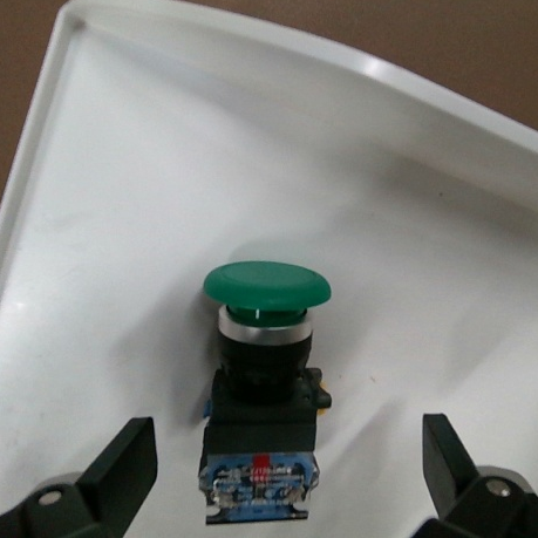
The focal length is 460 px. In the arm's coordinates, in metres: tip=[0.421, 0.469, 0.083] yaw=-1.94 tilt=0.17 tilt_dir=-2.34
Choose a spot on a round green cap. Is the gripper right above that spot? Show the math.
Round green cap: pixel (250, 285)
Where the gripper would land: (289, 423)
Offset right in the picture: about -0.011 m
Offset up in the picture: about 0.057 m
Picture right, in the arm's axes = (cos(yaw), sin(yaw)) = (cos(-1.94), sin(-1.94)) = (-0.361, -0.933)
Picture up, in the arm's axes = (-sin(yaw), cos(yaw)) = (0.933, -0.361)
Move = offset right * picture right + offset up * picture up = -0.011 * (-0.361, -0.933) + 0.057 * (0.933, -0.361) = (0.057, -0.010) m
Target = tip + move = (0.421, 0.469) + (0.057, -0.010) = (0.478, 0.459) m
Length of the move = sqrt(0.057^2 + (-0.010)^2) = 0.058 m
Lined up (within 0.02 m)? 0.058 >= 0.02, so no
